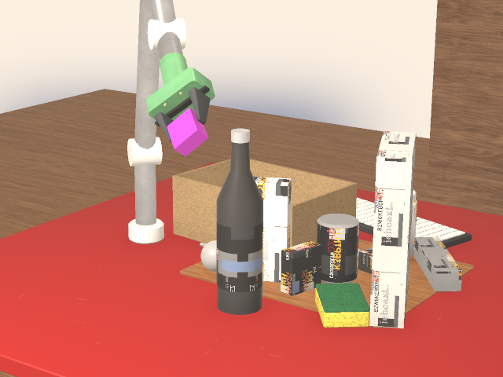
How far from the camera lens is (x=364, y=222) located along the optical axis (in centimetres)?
221.9

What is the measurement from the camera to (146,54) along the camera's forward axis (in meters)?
1.977

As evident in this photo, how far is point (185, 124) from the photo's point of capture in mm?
1740

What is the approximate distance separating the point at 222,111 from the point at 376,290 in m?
5.832

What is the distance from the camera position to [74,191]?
567.2cm

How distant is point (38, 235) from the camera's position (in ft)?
7.134

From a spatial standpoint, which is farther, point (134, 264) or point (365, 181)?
point (365, 181)

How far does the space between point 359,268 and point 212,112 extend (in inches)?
218.48

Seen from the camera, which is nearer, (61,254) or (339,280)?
(339,280)

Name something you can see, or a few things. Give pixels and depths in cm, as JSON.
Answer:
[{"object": "sponge", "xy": [342, 305], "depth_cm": 175.3}]

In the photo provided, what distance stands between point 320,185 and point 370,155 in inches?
168.70

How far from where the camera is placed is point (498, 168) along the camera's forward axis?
478.5 centimetres

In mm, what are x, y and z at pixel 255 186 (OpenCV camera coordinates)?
(7, -3, 1766)

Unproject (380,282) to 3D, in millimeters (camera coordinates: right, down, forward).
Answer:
(203, 148, 1730)

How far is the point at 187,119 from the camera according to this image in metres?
1.741

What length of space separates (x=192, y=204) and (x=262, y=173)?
19.5 centimetres

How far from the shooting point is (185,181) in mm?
2131

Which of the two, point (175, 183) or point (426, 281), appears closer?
point (426, 281)
